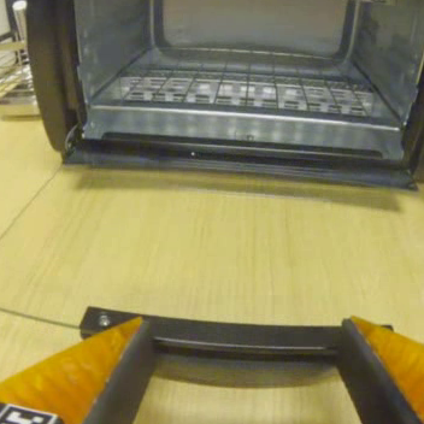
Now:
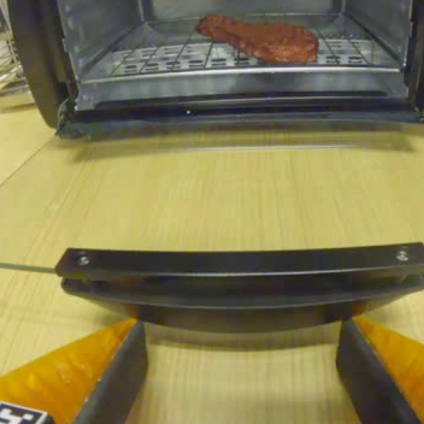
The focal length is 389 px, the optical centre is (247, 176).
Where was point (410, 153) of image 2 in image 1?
[396, 213]
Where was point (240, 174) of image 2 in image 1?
[235, 220]
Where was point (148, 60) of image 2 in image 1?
[156, 90]
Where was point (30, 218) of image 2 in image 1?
[35, 251]
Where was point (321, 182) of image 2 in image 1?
[310, 236]
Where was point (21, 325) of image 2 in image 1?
[24, 351]
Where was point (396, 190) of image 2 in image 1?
[379, 249]
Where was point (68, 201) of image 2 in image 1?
[70, 231]
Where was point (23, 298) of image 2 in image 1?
[26, 324]
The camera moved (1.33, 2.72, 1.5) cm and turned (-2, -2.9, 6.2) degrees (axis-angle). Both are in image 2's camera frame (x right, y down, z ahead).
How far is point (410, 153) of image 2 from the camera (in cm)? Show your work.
In image 1: (396, 213)
Lens distortion: too large to triangulate
Depth ≈ 26.6 cm
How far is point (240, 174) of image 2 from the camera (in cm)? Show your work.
In image 1: (235, 220)
Lens distortion: too large to triangulate
Depth ≈ 25.2 cm
